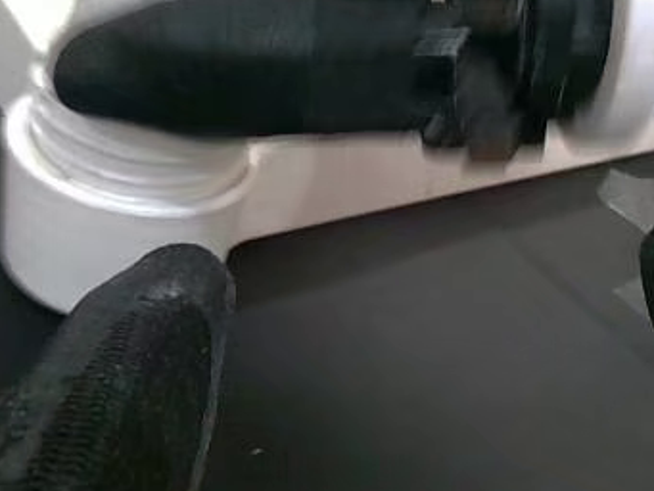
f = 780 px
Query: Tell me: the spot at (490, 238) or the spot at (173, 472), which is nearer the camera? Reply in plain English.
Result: The spot at (173, 472), I think.
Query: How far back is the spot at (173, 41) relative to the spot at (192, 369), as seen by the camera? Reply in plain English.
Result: 5.2 cm.
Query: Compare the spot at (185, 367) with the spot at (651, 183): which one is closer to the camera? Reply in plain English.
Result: The spot at (185, 367), by the look of it.
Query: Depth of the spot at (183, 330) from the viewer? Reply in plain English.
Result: Estimated at 8.4 cm.
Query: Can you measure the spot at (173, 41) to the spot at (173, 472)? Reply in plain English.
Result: I get 8.3 cm.
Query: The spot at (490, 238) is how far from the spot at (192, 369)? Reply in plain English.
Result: approx 24.0 cm
